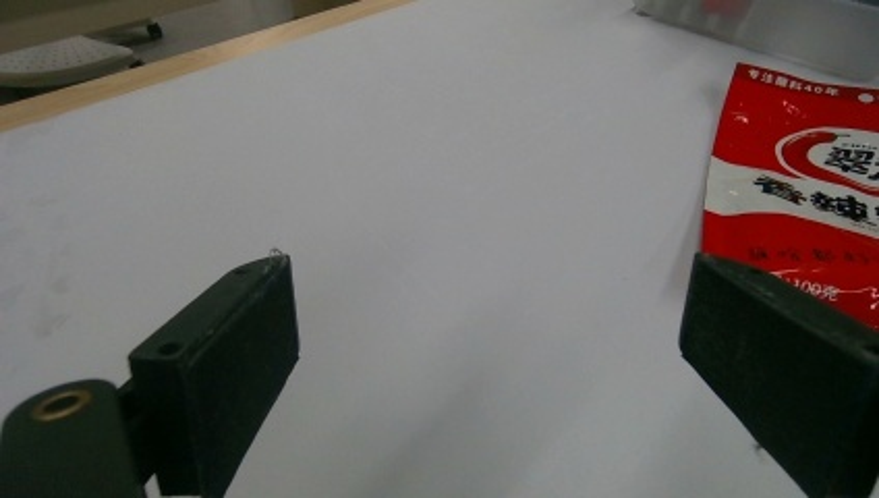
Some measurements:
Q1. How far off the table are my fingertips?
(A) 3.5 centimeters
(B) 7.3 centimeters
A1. (B)

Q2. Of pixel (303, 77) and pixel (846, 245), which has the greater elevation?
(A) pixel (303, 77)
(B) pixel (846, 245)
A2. (B)

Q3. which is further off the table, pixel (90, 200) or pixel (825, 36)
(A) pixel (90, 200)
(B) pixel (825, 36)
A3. (B)

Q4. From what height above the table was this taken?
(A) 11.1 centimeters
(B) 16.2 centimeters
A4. (B)

